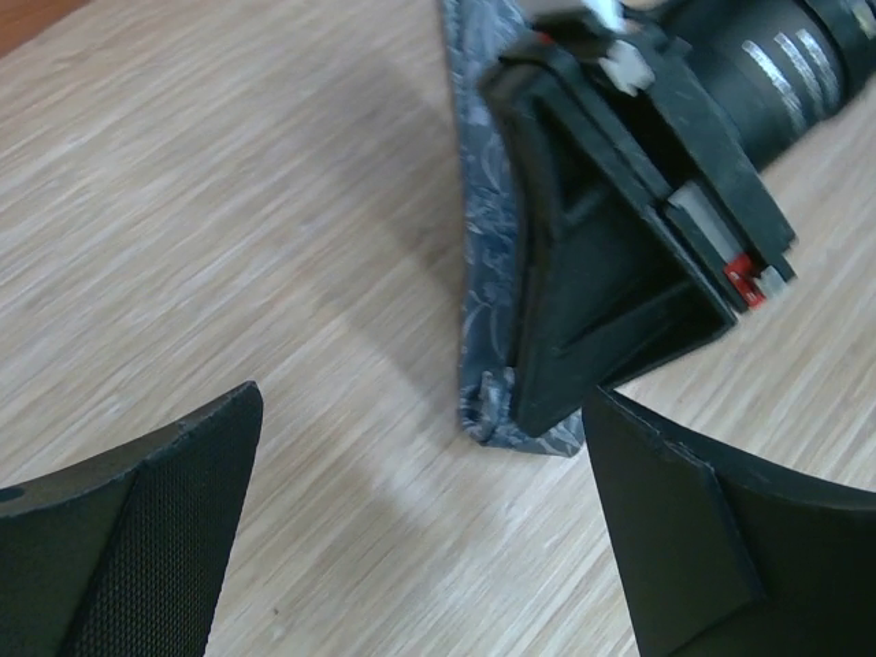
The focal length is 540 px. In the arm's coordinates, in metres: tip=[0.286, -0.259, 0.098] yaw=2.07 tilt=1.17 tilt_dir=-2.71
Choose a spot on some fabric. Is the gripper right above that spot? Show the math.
Fabric: at (482, 28)
Spot straight below the gripper: (400, 430)
Error right in the image ≈ 0.037 m
Error up in the image ≈ 0.199 m
Image right, in the arm's axes = (cos(yaw), sin(yaw)) = (cos(2.07), sin(2.07)) = (-0.479, 0.878)
Image up, in the arm's axes = (-sin(yaw), cos(yaw)) = (-0.878, -0.479)
Move = error right × image right + error up × image up = 0.037 × (-0.479, 0.878) + 0.199 × (-0.878, -0.479) = (-0.192, -0.063) m
New position = tip + move = (0.286, -0.259) + (-0.192, -0.063) = (0.094, -0.322) m
Distance to move = √((-0.192)² + (-0.063)²) = 0.202 m
Lined up (within 0.02 m)? 0.202 ≥ 0.02, so no
